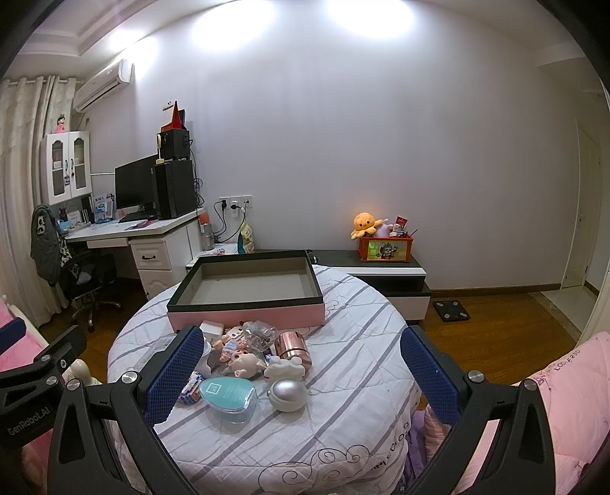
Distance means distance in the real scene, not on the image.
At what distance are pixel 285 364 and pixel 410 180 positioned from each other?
1.520 m

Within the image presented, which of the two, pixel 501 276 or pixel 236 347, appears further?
pixel 501 276

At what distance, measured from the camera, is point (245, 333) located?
1.131ft

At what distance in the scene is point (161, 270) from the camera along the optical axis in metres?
1.226

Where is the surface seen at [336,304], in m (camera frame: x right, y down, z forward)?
(0.071, 0.088, 0.462)

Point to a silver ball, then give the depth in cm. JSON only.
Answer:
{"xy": [287, 394], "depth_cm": 23.6}

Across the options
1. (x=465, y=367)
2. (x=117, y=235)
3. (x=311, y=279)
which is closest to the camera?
(x=311, y=279)

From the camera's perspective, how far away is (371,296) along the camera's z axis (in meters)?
0.484

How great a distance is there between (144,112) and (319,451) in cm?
226.2

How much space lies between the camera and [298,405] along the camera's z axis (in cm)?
23.5

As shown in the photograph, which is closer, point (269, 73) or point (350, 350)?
point (350, 350)

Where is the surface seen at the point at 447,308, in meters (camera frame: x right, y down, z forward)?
(1.108, 0.363, 1.501)

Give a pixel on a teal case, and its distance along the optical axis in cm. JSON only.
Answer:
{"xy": [228, 392], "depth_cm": 23.4}

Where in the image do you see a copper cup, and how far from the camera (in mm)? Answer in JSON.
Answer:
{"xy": [291, 345], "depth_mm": 308}

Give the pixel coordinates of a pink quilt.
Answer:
(578, 399)

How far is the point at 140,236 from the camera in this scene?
1.157 metres

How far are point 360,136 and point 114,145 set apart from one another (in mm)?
2115

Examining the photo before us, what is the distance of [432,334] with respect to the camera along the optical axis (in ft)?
4.259

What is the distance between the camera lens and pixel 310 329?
1.299 ft

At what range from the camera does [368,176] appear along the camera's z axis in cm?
142.7

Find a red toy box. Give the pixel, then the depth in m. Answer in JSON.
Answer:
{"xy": [385, 248], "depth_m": 1.374}

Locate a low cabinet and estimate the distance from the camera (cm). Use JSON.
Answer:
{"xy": [385, 274], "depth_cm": 125.8}

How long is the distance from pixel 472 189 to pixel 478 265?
2.085ft
